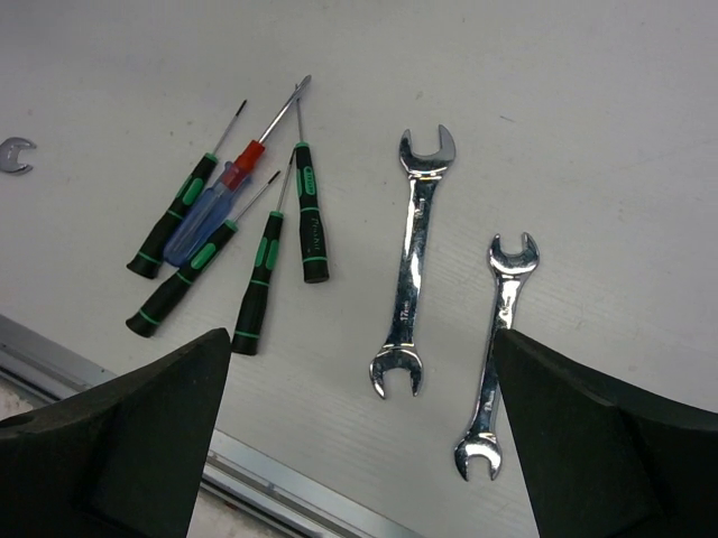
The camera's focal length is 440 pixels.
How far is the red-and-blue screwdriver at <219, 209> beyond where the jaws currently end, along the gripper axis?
The red-and-blue screwdriver at <219, 209> is 15.4 cm ahead.
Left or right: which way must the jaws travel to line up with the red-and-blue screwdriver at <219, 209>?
Should be left.
